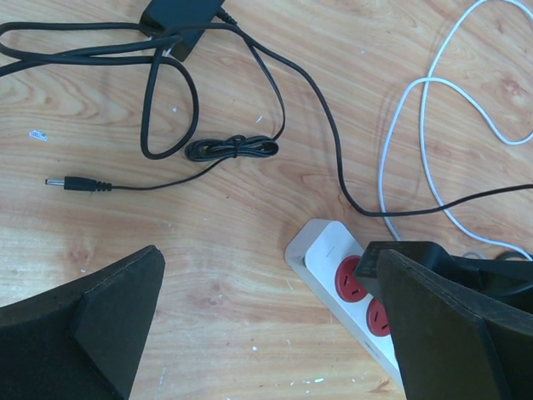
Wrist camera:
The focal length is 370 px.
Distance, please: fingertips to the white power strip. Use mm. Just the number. 129
